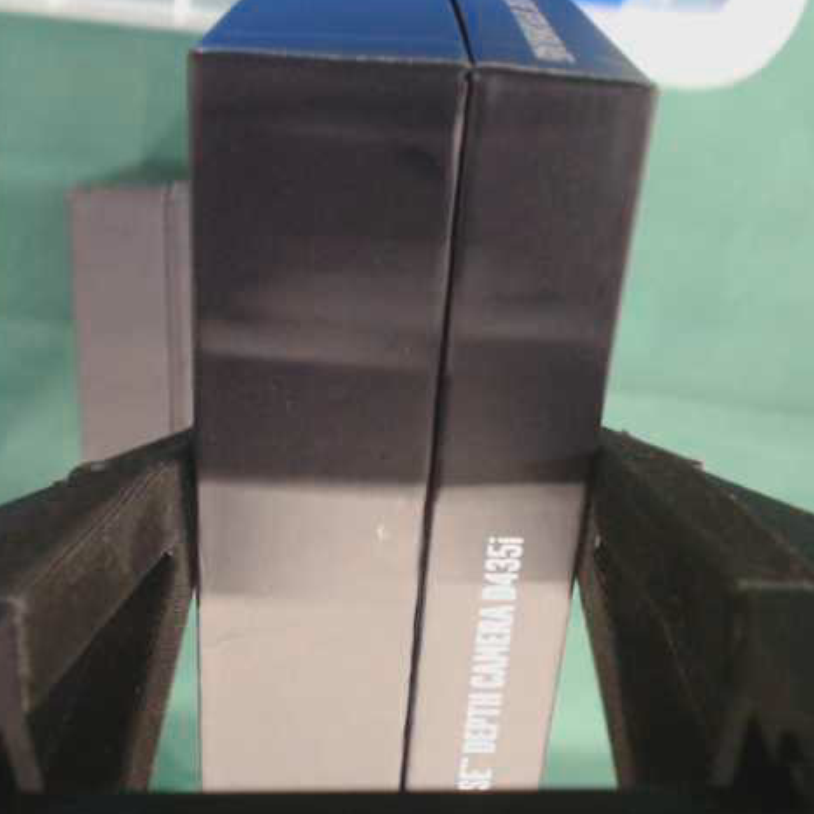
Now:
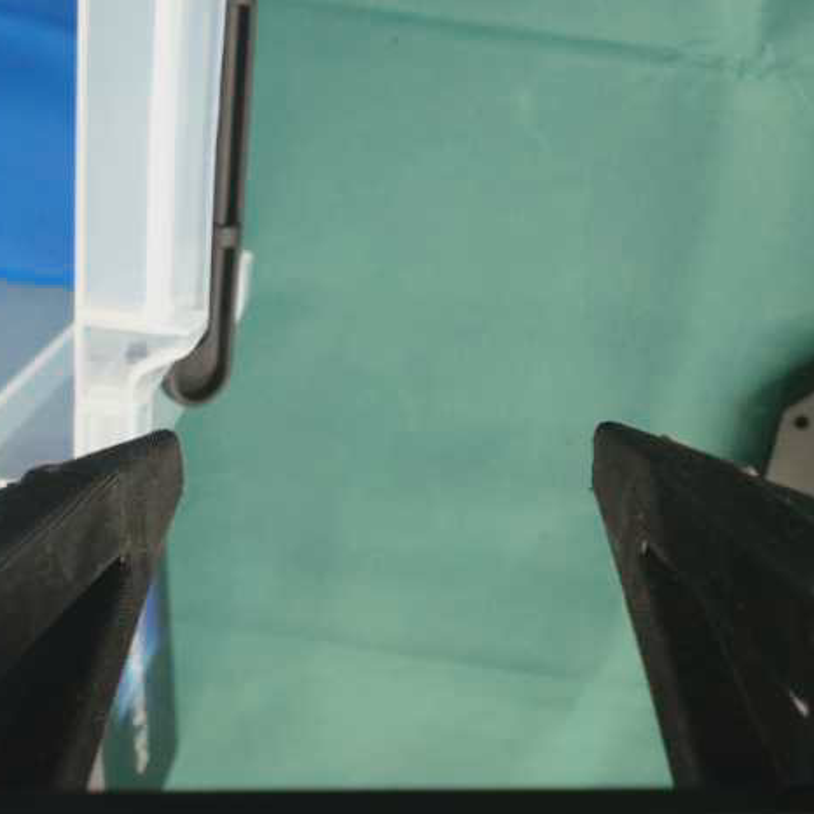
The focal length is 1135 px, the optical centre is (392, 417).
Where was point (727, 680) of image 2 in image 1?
on the gripper
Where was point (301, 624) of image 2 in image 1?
[673, 383]
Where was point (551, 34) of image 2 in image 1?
out of view
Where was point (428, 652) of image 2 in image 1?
[800, 411]
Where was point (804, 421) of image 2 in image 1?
out of view
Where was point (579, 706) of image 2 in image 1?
out of view
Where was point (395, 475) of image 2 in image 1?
[785, 216]
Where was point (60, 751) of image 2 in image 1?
on the gripper
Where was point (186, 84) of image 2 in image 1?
out of view
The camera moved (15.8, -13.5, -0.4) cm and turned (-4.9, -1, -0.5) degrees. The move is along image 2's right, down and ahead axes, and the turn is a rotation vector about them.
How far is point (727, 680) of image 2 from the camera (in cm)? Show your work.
In image 1: it moves with the camera, so can't triangulate
Estimated depth: about 12.3 cm
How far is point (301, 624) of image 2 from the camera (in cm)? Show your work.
In image 1: (673, 383)
Lens distortion: small
Without the rotation = (673, 383) rotated by (4.9, 1, 0.5) degrees = (697, 288)
Shift in x = 697 - 301 = 396 px
Pixels from centre = 697 - 392 = 305 px
Depth = (focal length * move right - pixels from centre * move ahead) / shift = (1135 * 15.8 - 305 * (-0.4)) / 396 = (17933 - (-122)) / 396 = 18055 / 396 = 45.6 cm
